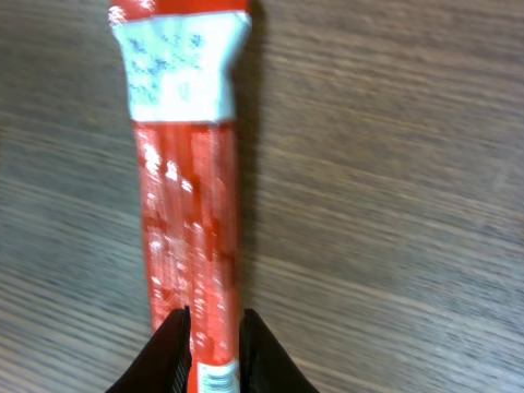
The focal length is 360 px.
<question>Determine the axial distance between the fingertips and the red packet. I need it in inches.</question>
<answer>Estimated 0.9 in.</answer>
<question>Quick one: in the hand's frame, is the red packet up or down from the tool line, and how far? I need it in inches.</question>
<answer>You need 2.8 in up.</answer>
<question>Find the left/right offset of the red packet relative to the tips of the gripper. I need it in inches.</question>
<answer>For the red packet: 0.3 in to the left.</answer>
